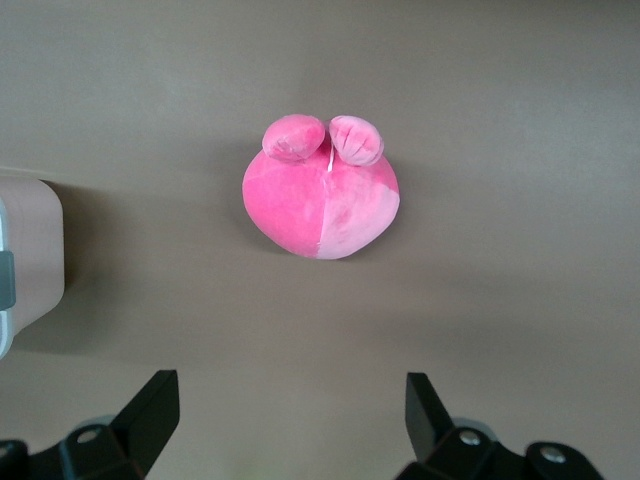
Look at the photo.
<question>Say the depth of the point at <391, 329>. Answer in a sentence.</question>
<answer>The point at <391, 329> has a depth from the camera of 0.574 m.</answer>
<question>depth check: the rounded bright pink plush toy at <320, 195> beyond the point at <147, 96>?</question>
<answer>No.</answer>
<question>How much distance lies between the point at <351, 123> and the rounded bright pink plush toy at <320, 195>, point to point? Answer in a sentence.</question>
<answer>The direct distance between the point at <351, 123> and the rounded bright pink plush toy at <320, 195> works out to 0.079 m.</answer>
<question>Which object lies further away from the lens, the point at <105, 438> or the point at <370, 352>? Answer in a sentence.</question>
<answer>Of the point at <105, 438> and the point at <370, 352>, the camera is farther from the point at <370, 352>.</answer>
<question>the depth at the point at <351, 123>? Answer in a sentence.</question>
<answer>The point at <351, 123> appears at a camera distance of 0.347 m.</answer>
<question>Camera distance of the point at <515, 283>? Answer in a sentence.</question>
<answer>The point at <515, 283> lies at roughly 0.559 m from the camera.</answer>
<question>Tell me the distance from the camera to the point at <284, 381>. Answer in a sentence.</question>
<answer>The z-distance from the camera to the point at <284, 381> is 0.593 m.</answer>
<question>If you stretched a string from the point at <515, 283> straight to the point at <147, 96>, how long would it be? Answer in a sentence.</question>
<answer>The point at <515, 283> and the point at <147, 96> sit about 0.575 m from each other.</answer>
